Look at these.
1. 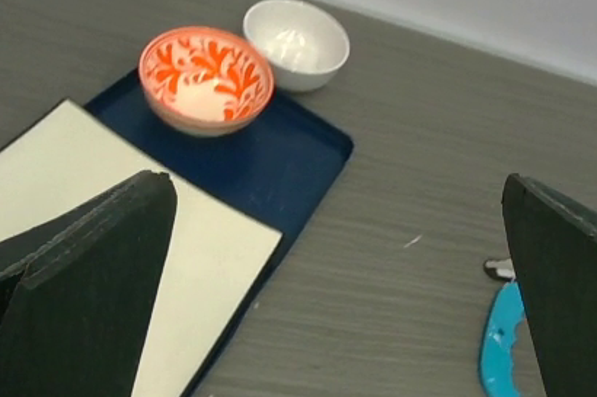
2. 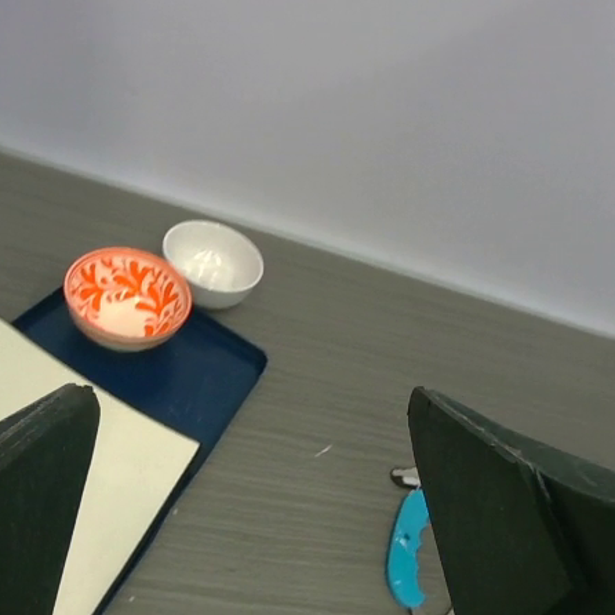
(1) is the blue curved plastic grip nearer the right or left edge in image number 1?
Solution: right
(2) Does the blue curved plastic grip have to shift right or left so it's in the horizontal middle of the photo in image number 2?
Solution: left
